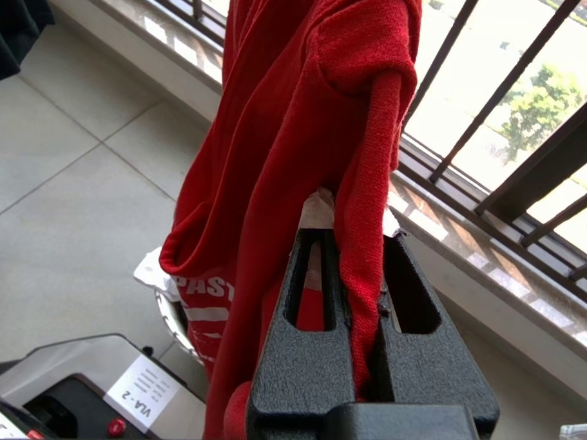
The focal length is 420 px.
[request] Determine whether the point at <82, 42> is positioned at a distance of less than 240 cm from the camera.
[reply] yes
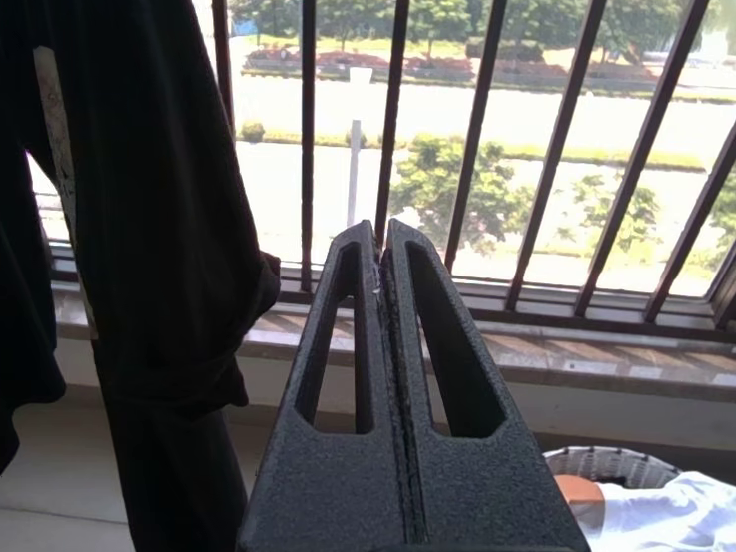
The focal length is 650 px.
[request] Determine whether the point at <492, 139> is positioned at a distance of less than 70 cm from the camera.
[reply] no
